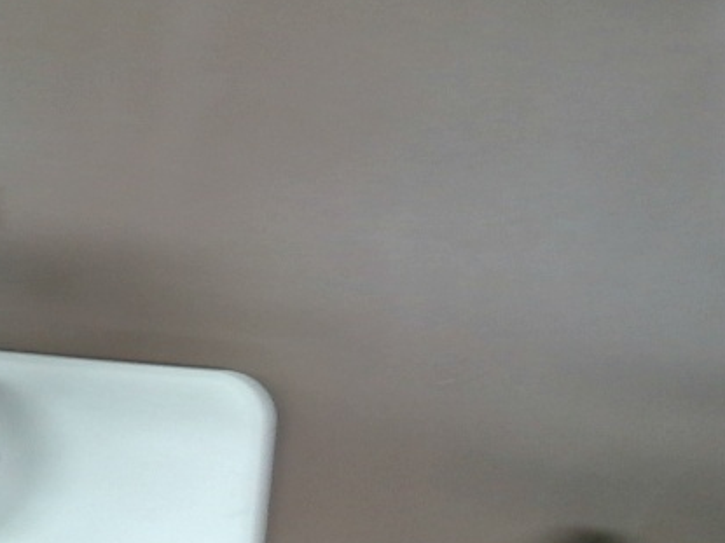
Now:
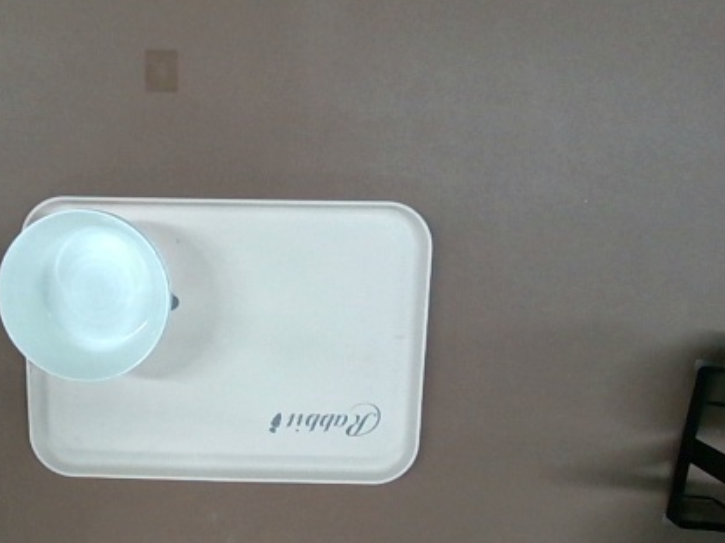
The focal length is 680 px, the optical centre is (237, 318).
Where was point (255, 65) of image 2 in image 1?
[87, 208]
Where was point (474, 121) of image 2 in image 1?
[326, 286]
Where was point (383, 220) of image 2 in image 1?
[222, 388]
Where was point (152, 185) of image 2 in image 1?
out of view
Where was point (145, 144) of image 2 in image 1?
out of view
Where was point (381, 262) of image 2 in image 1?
[218, 432]
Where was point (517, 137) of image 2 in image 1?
[373, 307]
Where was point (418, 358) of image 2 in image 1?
[255, 538]
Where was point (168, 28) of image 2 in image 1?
out of view
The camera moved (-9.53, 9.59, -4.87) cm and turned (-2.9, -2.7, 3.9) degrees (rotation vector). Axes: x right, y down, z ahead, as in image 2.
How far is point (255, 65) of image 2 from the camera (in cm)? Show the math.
Match in image 1: (87, 208)
Lens distortion: small
With the camera's turn undone = (87, 208) rotated by (2.9, 2.7, -3.9) degrees = (111, 183)
Shift in x = 111 - 255 = -144 px
Pixels from centre = 111 - 237 = -126 px
Depth = (focal length * move right - pixels from centre * move ahead) / shift = (680 * (-9.53) - (-126) * (-4.87)) / (-144) = (-6480.4 - 613.62) / (-144) = -7094.02 / (-144) = 49.3 cm
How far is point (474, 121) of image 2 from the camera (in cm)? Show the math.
Match in image 1: (326, 286)
Lens distortion: small
With the camera's turn undone = (326, 286) rotated by (2.9, 2.7, -3.9) degrees = (356, 244)
Shift in y = 244 - 121 = 123 px
Pixels from centre = 244 - 318 = -74 px
Depth = (focal length * move down - pixels from centre * move ahead) / shift = (680 * 9.59 - (-74) * (-4.87)) / 123 = (6521.2 - 360.38) / 123 = 6160.82 / 123 = 50.1 cm
